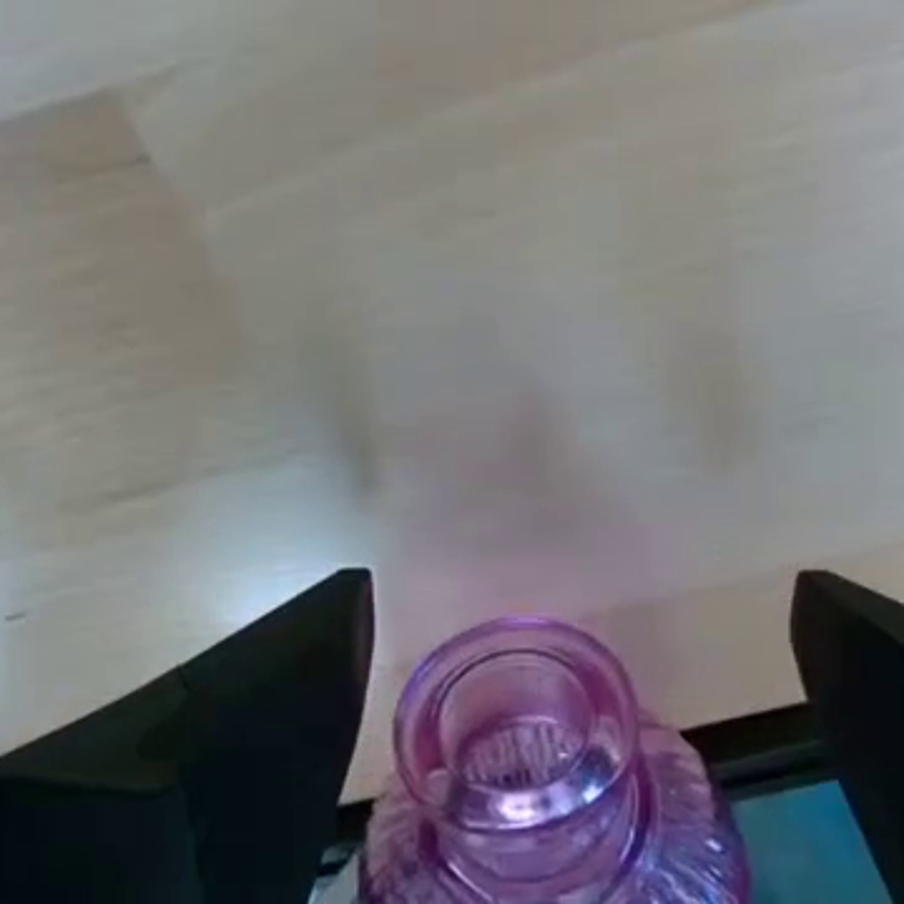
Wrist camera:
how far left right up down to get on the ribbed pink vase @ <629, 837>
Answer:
Right by 1 centimeter / down by 2 centimeters.
